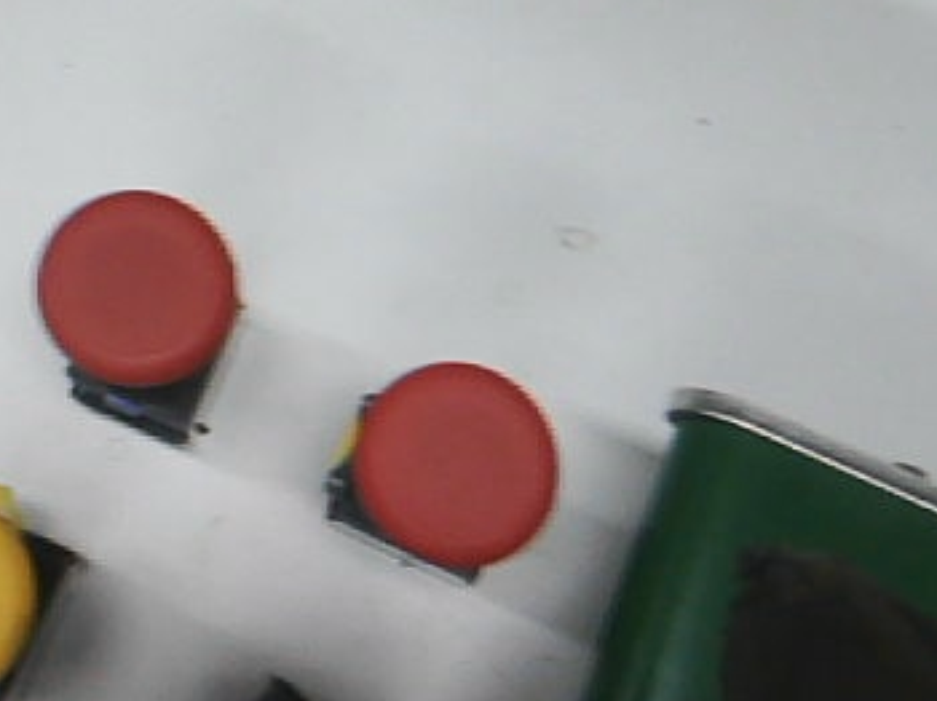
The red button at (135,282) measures 36 mm across.
